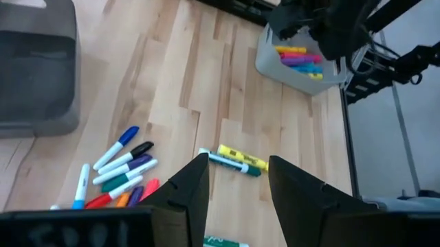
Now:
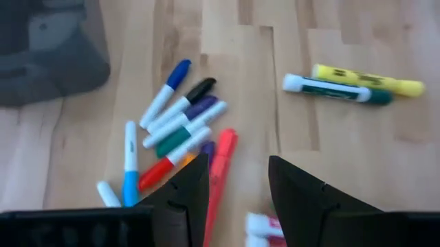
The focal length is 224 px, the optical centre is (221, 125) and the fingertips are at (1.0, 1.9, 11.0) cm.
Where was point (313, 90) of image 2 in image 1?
[215, 161]
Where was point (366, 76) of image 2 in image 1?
[248, 157]
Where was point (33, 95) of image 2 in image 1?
[11, 134]
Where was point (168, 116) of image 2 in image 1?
[115, 164]
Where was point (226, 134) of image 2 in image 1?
[152, 182]
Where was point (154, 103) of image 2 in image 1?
[106, 153]
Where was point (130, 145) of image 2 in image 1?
[83, 181]
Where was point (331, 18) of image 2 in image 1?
[238, 114]
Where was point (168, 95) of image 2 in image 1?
[118, 149]
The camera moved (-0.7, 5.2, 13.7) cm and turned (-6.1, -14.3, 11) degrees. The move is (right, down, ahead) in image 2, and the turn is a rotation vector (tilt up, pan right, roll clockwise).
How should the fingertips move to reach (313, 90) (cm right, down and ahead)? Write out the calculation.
Match in image 1: (215, 161)
Lens distortion: small
With the camera's turn undone = (215, 161) rotated by (6.1, 14.3, -11) degrees = (276, 133)
Parallax in y = 133 - 90 = 43 px
Pixels from centre = 133 - 125 = 8 px
Depth = (focal length * move down - pixels from centre * move ahead) / parallax = (224 * 5.2 - 8 * 13.7) / 43 = (1164.8 - 109.6) / 43 = 1055.2 / 43 = 24.5 cm
Right of the camera = (x - centre x) * depth / focal length = (313 - 221) * 24.5 / 224 = 10.1 cm
Down from the camera = (y - centre y) * depth / focal length = (90 - 125) * 24.5 / 224 = -3.8 cm
From the fingertips = (right, down, depth) - fingertips = (10.1, -3.8, 24.5) - (1.0, 1.9, 11.0) = (9.1, -5.7, 13.5) cm
Is that point where the fingertips would close? no
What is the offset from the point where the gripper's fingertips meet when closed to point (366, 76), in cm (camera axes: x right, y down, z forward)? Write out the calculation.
Match in image 1: (248, 157)
Lens distortion: small
With the camera's turn undone = (248, 157) rotated by (6.1, 14.3, -11) degrees = (311, 123)
Parallax in x = 311 - 366 = -55 px
Pixels from centre = 311 - 221 = 90 px
Depth = (focal length * move right - pixels from centre * move ahead) / parallax = (224 * (-0.7) - 90 * 13.7) / (-55) = (-156.8 - 1233) / (-55) = -1389.8 / (-55) = 25.3 cm
Right of the camera ~ 16.6 cm
Down from the camera ~ -5.7 cm
From the fingertips = (right, down, depth) - fingertips = (16.6, -5.7, 25.3) - (1.0, 1.9, 11.0) = (15.6, -7.6, 14.3) cm
Is that point where the fingertips would close? no
